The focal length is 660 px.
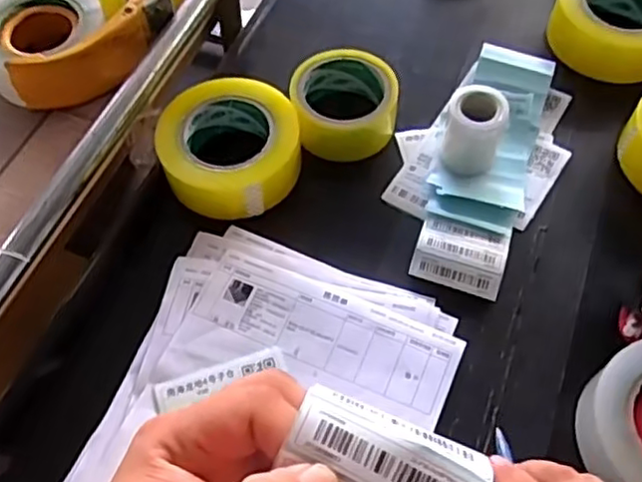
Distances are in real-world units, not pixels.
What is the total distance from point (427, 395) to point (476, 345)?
0.193 feet

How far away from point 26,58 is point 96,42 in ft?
0.19

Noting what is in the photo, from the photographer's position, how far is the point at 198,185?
1.782 ft

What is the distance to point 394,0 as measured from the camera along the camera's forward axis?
72.3 cm

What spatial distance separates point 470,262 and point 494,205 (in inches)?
2.79

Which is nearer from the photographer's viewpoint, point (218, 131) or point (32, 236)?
point (32, 236)

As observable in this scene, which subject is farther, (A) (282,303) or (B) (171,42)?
(B) (171,42)

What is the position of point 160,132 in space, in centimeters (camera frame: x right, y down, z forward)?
(-13.9, -9.4, 56.6)

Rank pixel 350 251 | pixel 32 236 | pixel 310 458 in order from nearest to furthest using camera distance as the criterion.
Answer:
pixel 310 458 < pixel 32 236 < pixel 350 251

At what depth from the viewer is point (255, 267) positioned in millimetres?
541

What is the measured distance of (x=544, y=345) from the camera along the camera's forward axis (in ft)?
1.67

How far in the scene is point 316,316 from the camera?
0.52 metres

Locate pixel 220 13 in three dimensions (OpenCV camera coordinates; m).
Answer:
(-0.106, -0.241, 0.697)

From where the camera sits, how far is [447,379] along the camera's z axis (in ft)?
1.60

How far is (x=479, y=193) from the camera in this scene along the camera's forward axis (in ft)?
1.88

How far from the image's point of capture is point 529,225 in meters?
0.56

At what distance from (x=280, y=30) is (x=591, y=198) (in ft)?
1.16

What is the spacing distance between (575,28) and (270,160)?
1.094 feet

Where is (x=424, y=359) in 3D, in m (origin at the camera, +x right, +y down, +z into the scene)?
(0.078, 0.090, 0.497)

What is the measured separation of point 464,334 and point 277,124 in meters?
0.23

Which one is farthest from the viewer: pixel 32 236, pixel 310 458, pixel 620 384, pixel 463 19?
pixel 463 19

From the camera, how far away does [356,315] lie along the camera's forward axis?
51.7 centimetres

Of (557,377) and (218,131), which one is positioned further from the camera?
(218,131)
